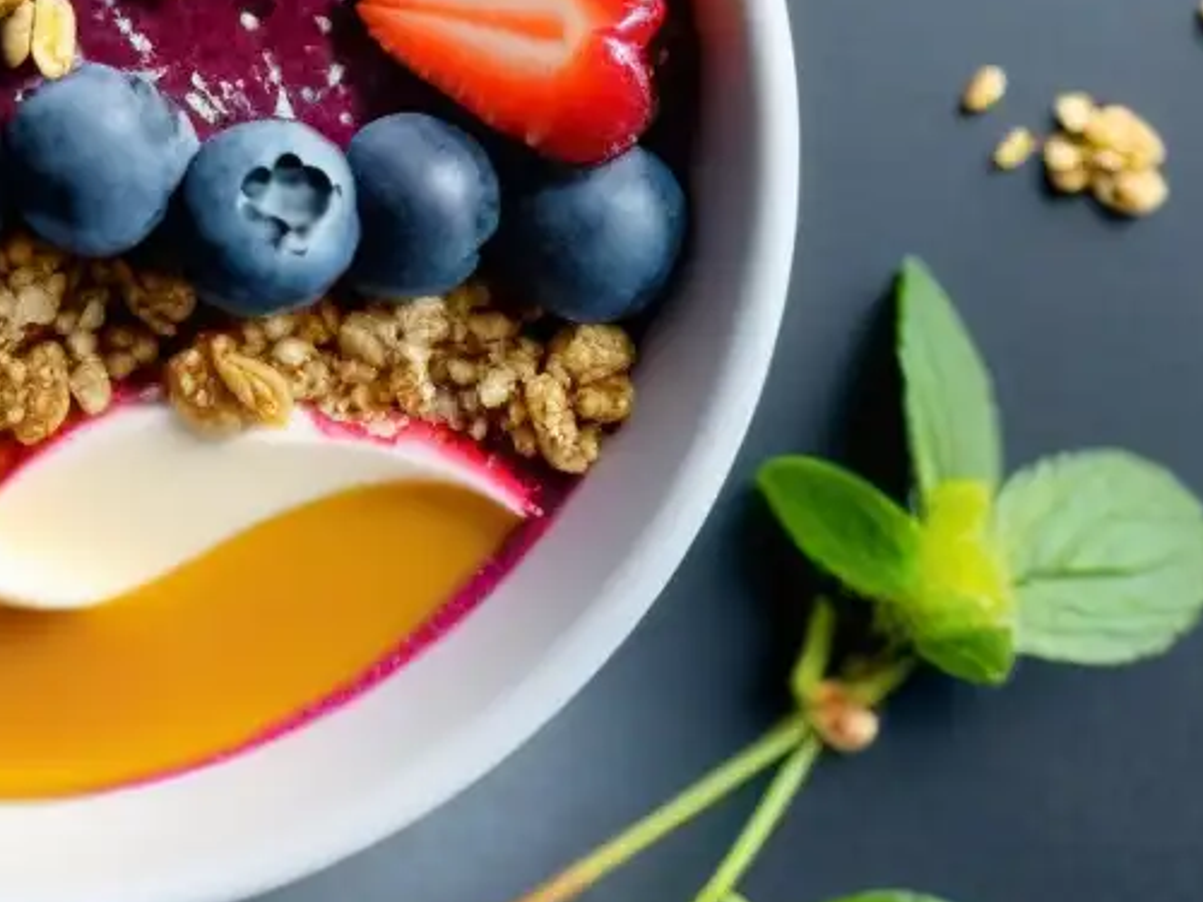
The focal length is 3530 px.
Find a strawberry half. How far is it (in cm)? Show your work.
Position in the image: (535, 22)
Edge pixels: (359, 6), (655, 34)
Span in pixels = √((655 − 359)² + (34 − 6)²) = 297 px
Actual span ≈ 2.7 cm
Distance from the camera = focal length × actual span / span in pixels = 3530 × 2.7 / 297 = 32.1 cm
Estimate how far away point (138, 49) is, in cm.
32.1
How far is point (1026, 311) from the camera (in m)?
0.368
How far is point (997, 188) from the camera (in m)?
0.366
